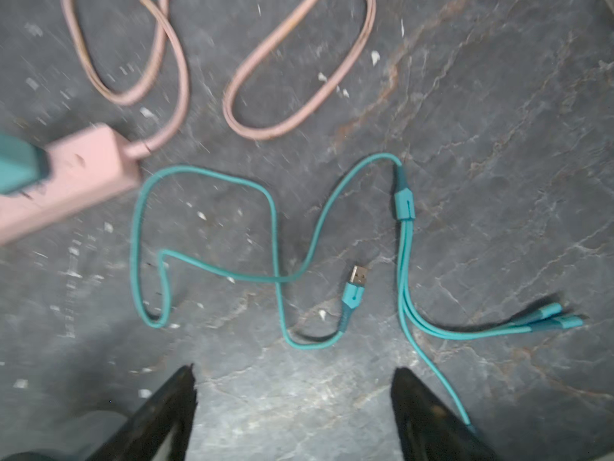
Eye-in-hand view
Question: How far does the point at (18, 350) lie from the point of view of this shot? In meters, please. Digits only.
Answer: 0.21

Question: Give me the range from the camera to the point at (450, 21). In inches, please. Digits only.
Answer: 9

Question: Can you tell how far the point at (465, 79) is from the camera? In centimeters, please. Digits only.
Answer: 22

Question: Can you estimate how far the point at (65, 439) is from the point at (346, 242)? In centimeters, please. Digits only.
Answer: 28

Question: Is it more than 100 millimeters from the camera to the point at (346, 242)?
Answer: yes

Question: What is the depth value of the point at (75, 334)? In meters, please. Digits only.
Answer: 0.21

